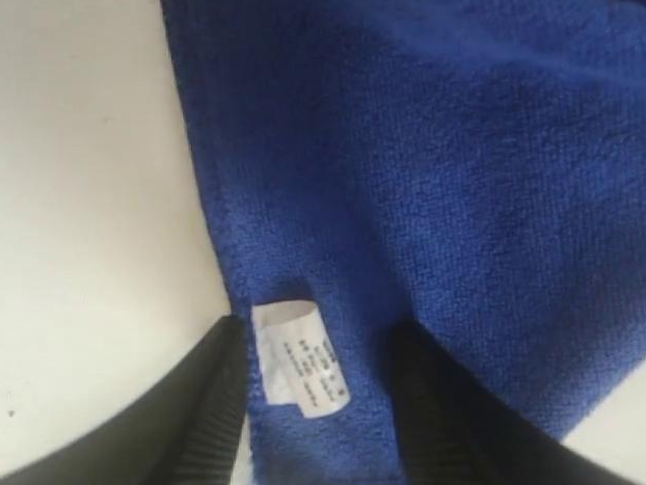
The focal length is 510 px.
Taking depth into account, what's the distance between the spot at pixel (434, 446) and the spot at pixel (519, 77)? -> 0.075 m.
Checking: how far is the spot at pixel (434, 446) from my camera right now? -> 0.086 m.
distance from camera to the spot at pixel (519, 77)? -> 0.107 m.
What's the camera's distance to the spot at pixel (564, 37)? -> 0.104 m.
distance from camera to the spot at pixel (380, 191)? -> 0.114 m.
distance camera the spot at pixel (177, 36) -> 0.112 m.
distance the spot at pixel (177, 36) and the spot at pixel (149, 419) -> 0.080 m.
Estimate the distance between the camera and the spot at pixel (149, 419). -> 0.076 m.
